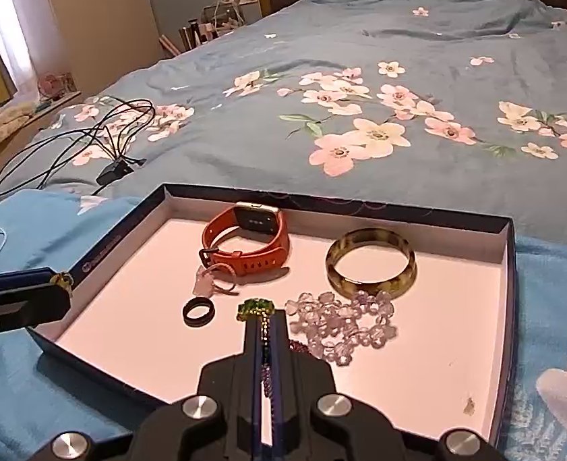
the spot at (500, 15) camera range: 127.3 cm
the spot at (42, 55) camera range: 220.1 cm
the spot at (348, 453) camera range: 6.8 cm
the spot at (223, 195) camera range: 34.9 cm
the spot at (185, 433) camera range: 6.9 cm
